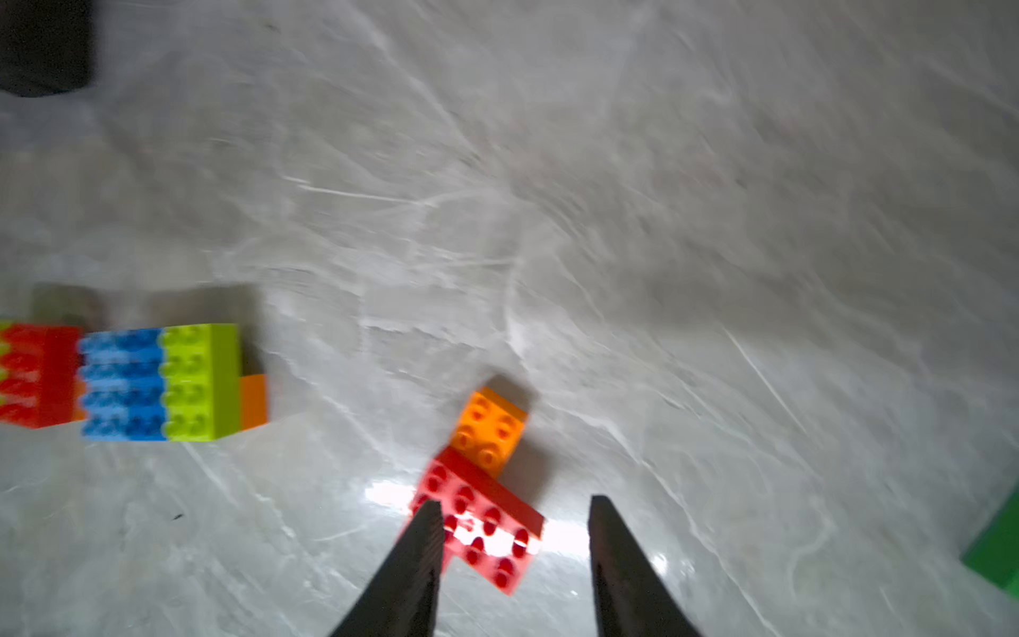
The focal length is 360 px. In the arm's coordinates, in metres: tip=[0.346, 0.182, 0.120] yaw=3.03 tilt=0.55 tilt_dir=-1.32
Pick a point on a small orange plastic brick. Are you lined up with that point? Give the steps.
Small orange plastic brick: pixel (493, 421)
Going straight down, the gripper lands at: (550, 421)
Gap right in the image ≈ -0.029 m
Gap up in the image ≈ 0.004 m
Image right, in the arm's axes = (cos(yaw), sin(yaw)) = (cos(3.03), sin(3.03)) = (-0.994, 0.111)
Image up, in the arm's axes = (-sin(yaw), cos(yaw)) = (-0.111, -0.994)
Move = gap right × image right + gap up × image up = -0.029 × (-0.994, 0.111) + 0.004 × (-0.111, -0.994) = (0.028, -0.007) m
Target = tip + move = (0.346, 0.182) + (0.028, -0.007) = (0.374, 0.175) m
Distance to move = √(0.028² + (-0.007)²) = 0.029 m
Lined up (within 0.02 m)? 0.029 ≥ 0.02, so no
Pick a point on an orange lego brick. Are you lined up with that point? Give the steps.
Orange lego brick: pixel (252, 383)
Going straight down, the gripper lands at: (550, 421)
Gap right in the image ≈ -0.193 m
Gap up in the image ≈ 0.016 m
Image right, in the arm's axes = (cos(yaw), sin(yaw)) = (cos(3.03), sin(3.03)) = (-0.994, 0.111)
Image up, in the arm's axes = (-sin(yaw), cos(yaw)) = (-0.111, -0.994)
Move = gap right × image right + gap up × image up = -0.193 × (-0.994, 0.111) + 0.016 × (-0.111, -0.994) = (0.190, -0.037) m
Target = tip + move = (0.346, 0.182) + (0.190, -0.037) = (0.536, 0.145) m
Distance to move = √(0.190² + (-0.037)²) = 0.194 m
Lined up (within 0.02 m)? 0.194 ≥ 0.02, so no
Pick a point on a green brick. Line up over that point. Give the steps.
Green brick: pixel (199, 370)
Going straight down, the gripper lands at: (550, 421)
Gap right in the image ≈ -0.197 m
Gap up in the image ≈ 0.026 m
Image right, in the arm's axes = (cos(yaw), sin(yaw)) = (cos(3.03), sin(3.03)) = (-0.994, 0.111)
Image up, in the arm's axes = (-sin(yaw), cos(yaw)) = (-0.111, -0.994)
Move = gap right × image right + gap up × image up = -0.197 × (-0.994, 0.111) + 0.026 × (-0.111, -0.994) = (0.193, -0.048) m
Target = tip + move = (0.346, 0.182) + (0.193, -0.048) = (0.539, 0.134) m
Distance to move = √(0.193² + (-0.048)²) = 0.199 m
Lined up before the move (within 0.02 m)? 0.199 ≥ 0.02, so no
